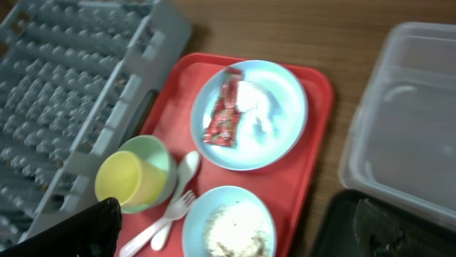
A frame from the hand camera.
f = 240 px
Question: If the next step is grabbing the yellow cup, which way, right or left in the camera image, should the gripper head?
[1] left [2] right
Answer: [1]

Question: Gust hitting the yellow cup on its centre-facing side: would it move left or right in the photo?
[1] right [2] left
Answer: [2]

